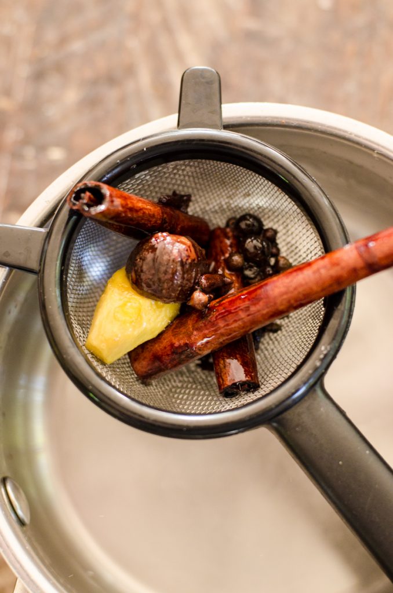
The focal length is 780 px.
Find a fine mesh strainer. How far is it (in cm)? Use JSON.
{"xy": [214, 207], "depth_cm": 22.9}
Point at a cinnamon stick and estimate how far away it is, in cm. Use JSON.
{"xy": [241, 348], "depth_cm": 20.3}
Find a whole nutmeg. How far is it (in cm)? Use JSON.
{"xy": [166, 267], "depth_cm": 18.8}
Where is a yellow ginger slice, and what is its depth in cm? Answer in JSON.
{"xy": [126, 319], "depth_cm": 19.6}
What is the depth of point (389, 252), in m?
0.177
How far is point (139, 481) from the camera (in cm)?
23.0
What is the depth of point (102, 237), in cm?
21.3
